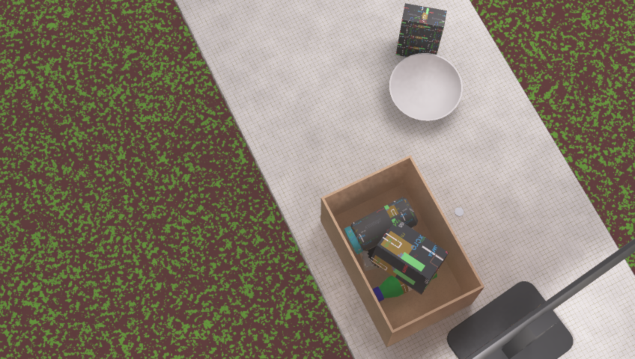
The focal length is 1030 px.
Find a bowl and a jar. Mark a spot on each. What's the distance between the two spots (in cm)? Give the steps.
Bowl: at (425, 87), depth ≈ 228.5 cm
Jar: at (379, 224), depth ≈ 205.4 cm
Offset in the image plane ≈ 31.7 cm
Depth offset = 228.5 - 205.4 = 23.1 cm
Distance = √(offset in the image plane² + depth offset²) = √(31.7² + 23.1²) = 39.2 cm
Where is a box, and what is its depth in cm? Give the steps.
Pixel: (409, 256)
Edge pixels: (382, 238), (435, 274)
Size in pixels = √((435 - 382)² + (274 - 238)²) = 64 px
Actual size ≈ 12.2 cm
Distance from the camera = focal length × actual size / size in pixels = 1030 × 12.2 / 64 = 196.3 cm
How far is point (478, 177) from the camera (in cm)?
222.3
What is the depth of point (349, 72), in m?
2.300
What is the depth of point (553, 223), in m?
2.192
